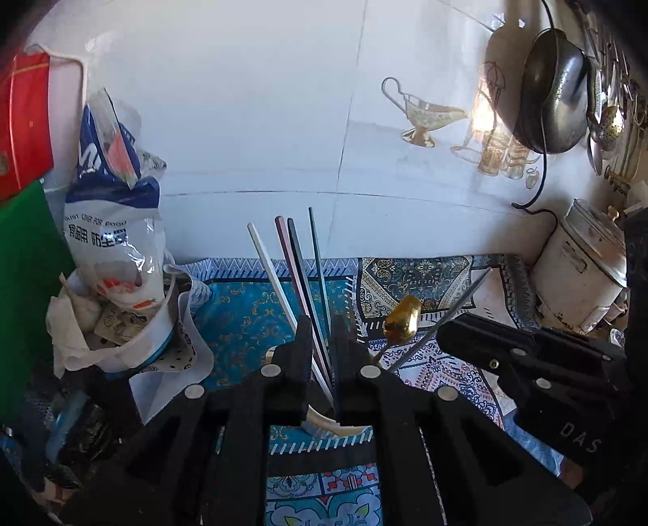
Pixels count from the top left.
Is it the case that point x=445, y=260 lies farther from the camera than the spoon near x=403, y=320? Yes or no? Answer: yes
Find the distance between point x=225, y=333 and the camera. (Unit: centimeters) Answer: ~32.0cm
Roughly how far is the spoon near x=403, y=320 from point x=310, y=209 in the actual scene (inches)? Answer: ~6.9in
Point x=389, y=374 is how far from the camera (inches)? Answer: ~3.0in
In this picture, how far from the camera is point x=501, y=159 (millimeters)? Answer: ~303mm
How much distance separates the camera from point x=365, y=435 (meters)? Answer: ~0.234m
